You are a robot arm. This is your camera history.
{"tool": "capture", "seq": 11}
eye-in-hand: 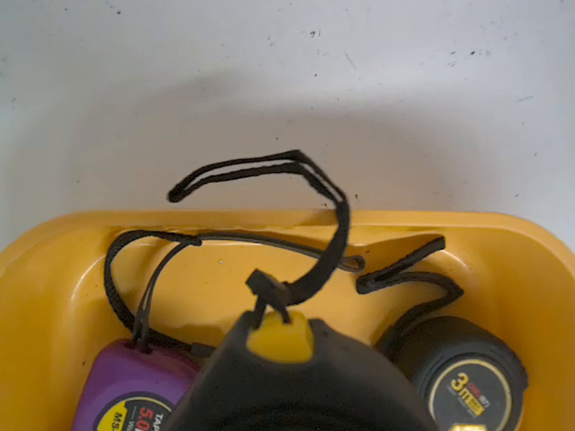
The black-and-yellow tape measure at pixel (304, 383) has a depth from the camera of 8cm.
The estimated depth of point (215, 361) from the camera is 8cm.
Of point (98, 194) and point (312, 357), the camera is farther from point (98, 194).
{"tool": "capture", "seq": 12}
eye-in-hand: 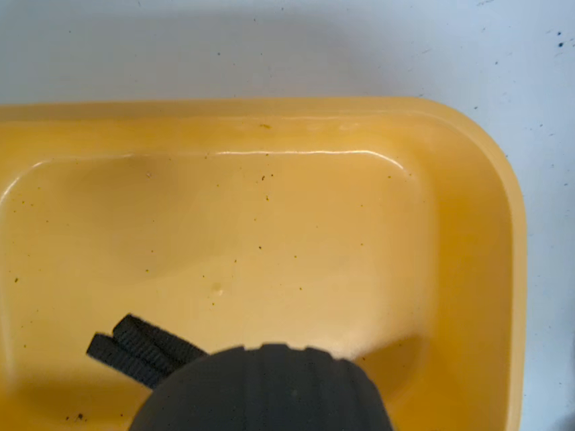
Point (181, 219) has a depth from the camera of 23cm.
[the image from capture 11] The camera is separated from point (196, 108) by 23cm.
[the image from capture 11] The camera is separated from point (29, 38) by 22cm.
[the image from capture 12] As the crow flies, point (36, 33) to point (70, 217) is 8cm.
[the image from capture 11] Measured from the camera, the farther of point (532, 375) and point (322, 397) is point (532, 375).
